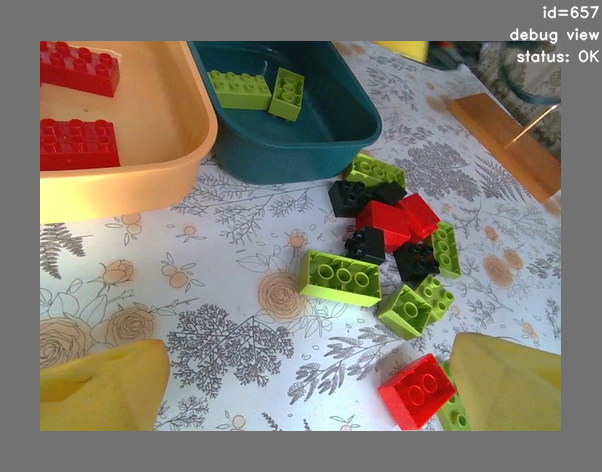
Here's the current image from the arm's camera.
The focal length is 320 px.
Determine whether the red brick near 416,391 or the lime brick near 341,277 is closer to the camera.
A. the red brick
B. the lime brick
A
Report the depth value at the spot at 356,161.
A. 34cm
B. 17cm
A
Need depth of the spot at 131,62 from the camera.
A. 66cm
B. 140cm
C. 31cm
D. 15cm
C
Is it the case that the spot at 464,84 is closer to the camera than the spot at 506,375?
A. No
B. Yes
A
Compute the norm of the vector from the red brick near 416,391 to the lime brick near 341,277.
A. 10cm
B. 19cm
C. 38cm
A
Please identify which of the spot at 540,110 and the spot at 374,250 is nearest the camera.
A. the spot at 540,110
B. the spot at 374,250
B
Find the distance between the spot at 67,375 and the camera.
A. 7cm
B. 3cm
A
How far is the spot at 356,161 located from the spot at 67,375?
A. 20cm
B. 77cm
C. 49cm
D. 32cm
D
